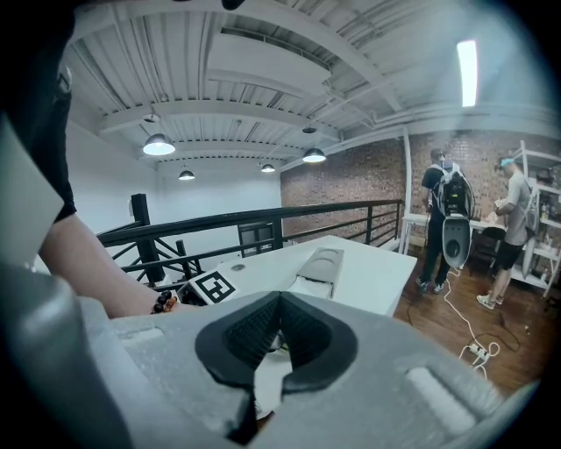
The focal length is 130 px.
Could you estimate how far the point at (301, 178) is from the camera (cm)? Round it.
515

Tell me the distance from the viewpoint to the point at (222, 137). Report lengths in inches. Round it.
123

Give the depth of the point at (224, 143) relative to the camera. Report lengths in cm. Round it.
337

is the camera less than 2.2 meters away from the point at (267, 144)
no

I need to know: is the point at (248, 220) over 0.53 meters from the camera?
yes

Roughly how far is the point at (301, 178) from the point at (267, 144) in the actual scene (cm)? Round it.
190

